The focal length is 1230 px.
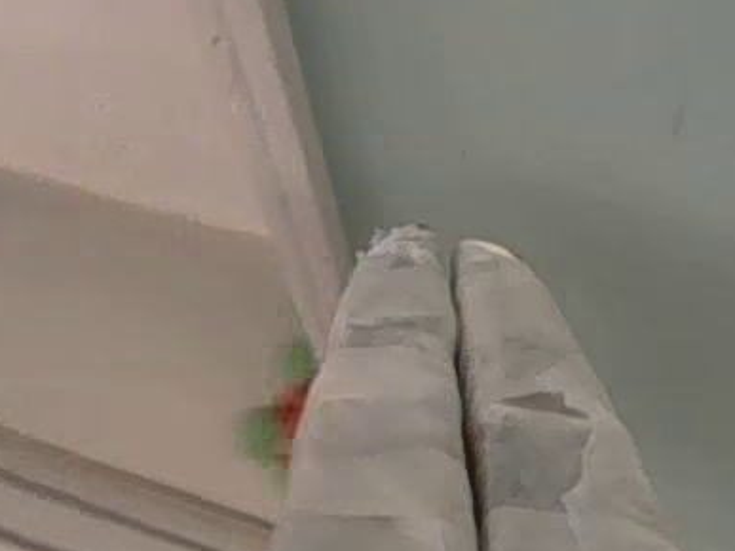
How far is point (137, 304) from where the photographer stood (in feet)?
3.05

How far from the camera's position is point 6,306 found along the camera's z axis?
3.079 ft

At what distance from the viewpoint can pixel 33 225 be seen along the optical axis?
3.183 ft

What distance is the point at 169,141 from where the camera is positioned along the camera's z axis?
458 mm

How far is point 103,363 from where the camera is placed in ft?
2.98

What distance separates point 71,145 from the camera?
1.513 ft

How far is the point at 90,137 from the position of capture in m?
0.46

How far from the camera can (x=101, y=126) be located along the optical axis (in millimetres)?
464
